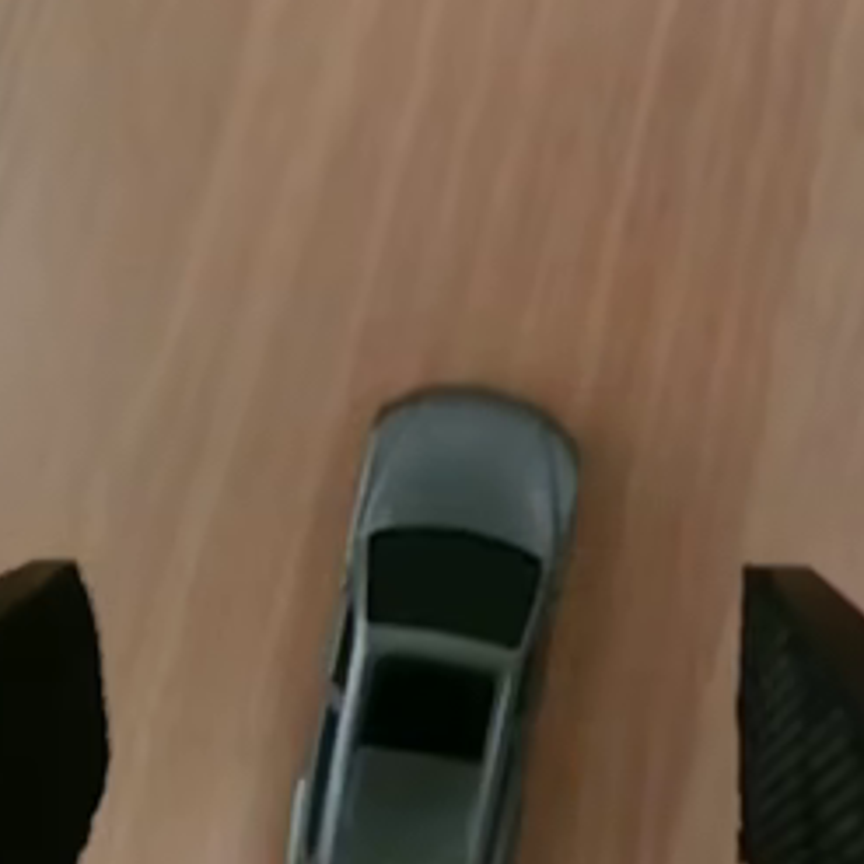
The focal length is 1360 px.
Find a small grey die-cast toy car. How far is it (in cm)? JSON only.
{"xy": [411, 792], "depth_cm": 15.0}
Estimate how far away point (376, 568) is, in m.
0.155
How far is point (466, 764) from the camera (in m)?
0.150
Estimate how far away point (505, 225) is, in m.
0.181
